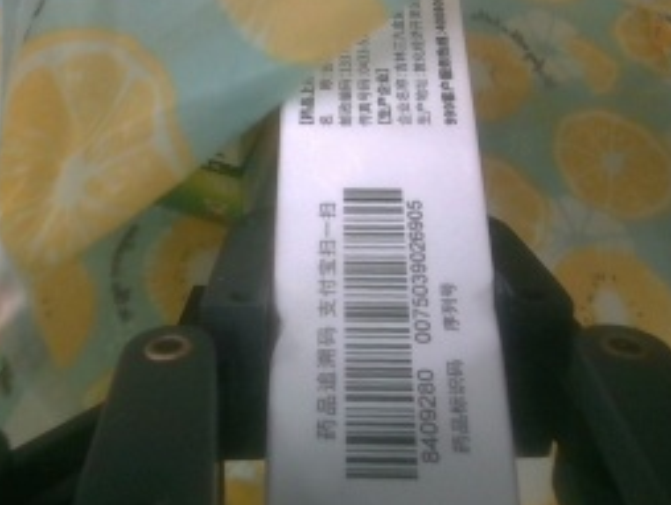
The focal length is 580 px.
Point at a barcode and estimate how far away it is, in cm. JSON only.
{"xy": [381, 429], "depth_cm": 6.4}
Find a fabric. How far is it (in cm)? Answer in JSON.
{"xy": [96, 30], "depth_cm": 8.4}
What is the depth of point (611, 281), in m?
0.206
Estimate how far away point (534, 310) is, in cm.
6.9
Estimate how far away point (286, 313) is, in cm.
7.2
